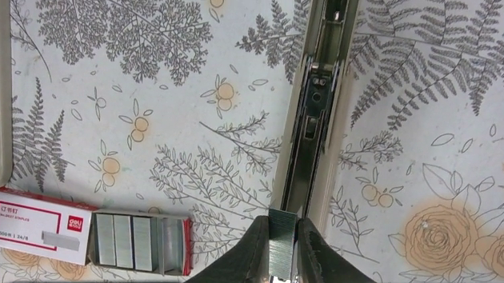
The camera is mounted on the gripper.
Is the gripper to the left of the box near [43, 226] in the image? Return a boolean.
False
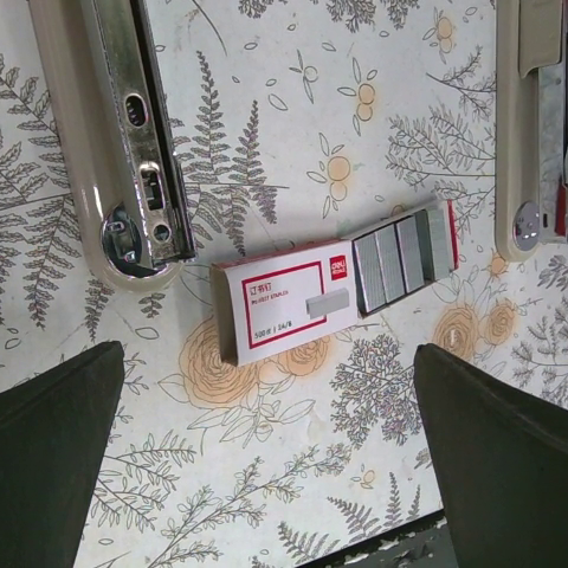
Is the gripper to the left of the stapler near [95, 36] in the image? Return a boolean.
False
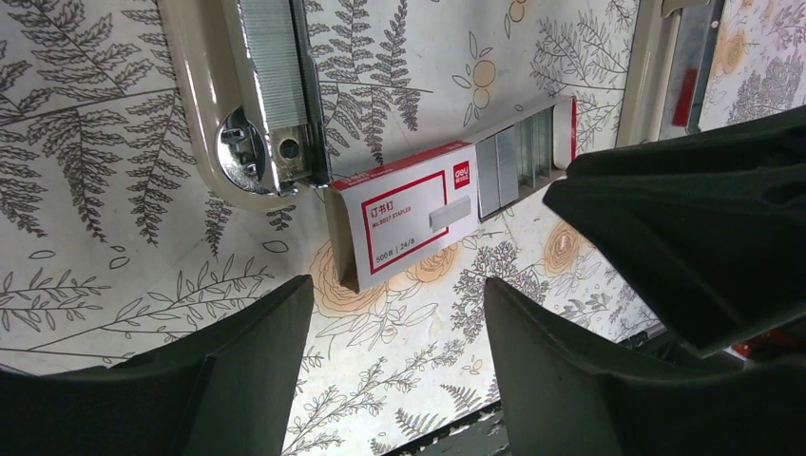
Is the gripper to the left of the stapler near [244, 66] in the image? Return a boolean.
False
